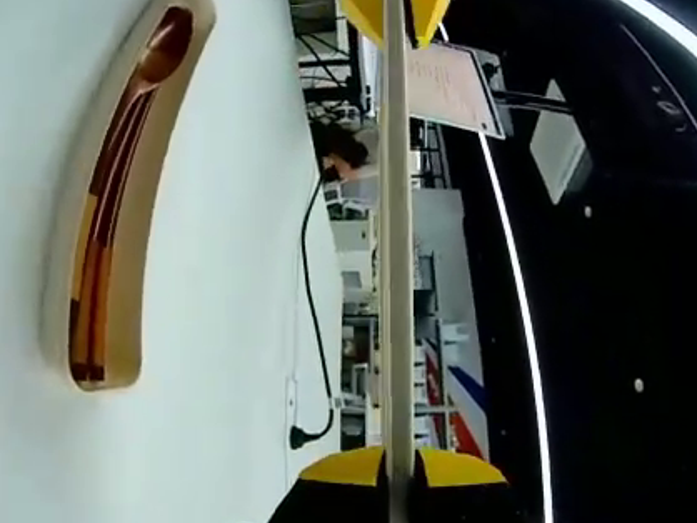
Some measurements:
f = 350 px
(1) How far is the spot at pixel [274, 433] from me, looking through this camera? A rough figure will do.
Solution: 40 centimetres.
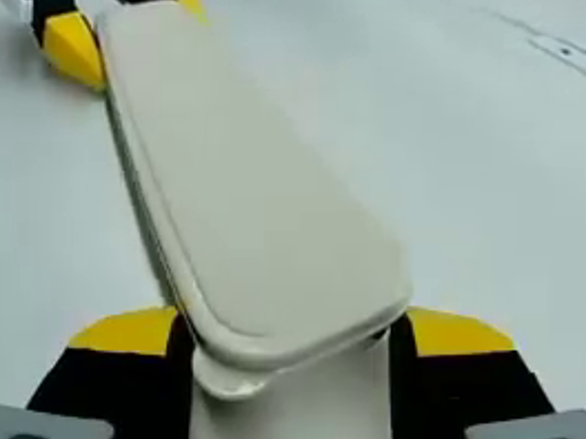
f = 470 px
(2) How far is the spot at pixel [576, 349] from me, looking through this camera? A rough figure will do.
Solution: 13 centimetres.
